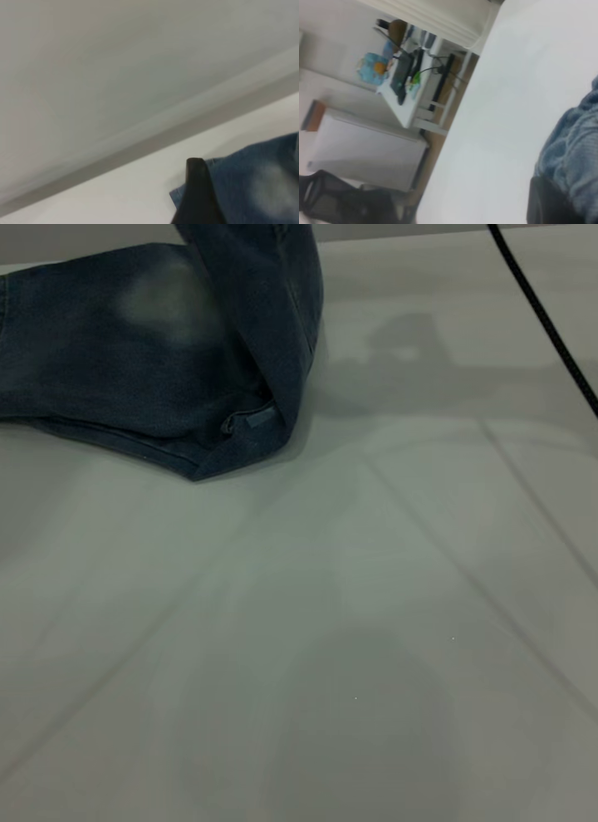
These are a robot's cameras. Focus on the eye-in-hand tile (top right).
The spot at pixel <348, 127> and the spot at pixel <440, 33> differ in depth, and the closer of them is the spot at pixel <440, 33>.
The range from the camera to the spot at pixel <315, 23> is 2.68 m.
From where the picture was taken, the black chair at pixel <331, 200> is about 2.54 m away.
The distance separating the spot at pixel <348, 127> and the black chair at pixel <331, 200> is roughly 0.61 m.
